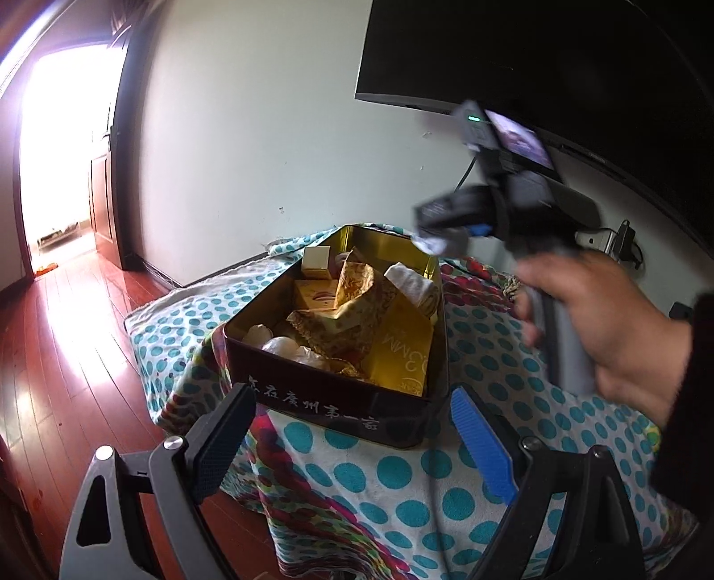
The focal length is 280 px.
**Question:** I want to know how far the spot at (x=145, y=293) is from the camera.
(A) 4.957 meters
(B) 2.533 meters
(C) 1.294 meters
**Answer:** (C) 1.294 meters

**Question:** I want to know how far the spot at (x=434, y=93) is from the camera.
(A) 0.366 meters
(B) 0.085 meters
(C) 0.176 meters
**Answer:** (A) 0.366 meters

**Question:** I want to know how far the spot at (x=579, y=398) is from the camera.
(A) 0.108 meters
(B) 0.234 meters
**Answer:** (B) 0.234 meters

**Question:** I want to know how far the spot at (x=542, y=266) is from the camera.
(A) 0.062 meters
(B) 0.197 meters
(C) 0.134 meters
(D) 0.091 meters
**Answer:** (C) 0.134 meters

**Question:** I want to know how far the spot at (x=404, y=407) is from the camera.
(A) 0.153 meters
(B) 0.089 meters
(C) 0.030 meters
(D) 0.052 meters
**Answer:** (A) 0.153 meters

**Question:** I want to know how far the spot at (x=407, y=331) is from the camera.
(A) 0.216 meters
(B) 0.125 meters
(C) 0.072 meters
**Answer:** (A) 0.216 meters

